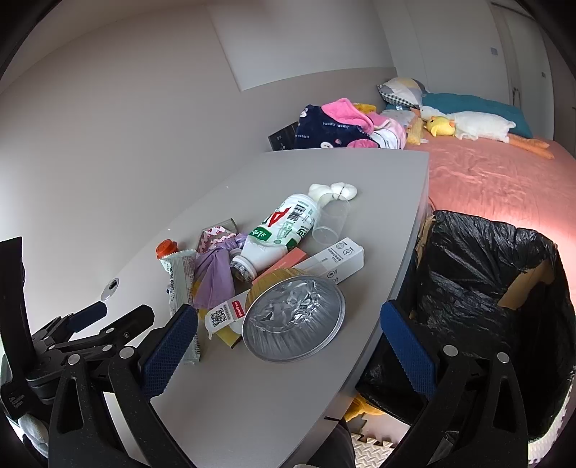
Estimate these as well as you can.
**If I'm looking through this camera, how far away is point x=136, y=135?
A) 0.188 m
B) 0.051 m
C) 0.362 m
D) 0.098 m**
C)

**Distance of point x=365, y=331 from the lens?
A) 0.276 m
B) 0.173 m
C) 0.700 m
D) 0.439 m**
B)

**How much farther than point x=148, y=344 is point x=233, y=182 from the camera?
A) 0.259 m
B) 0.468 m**
B)

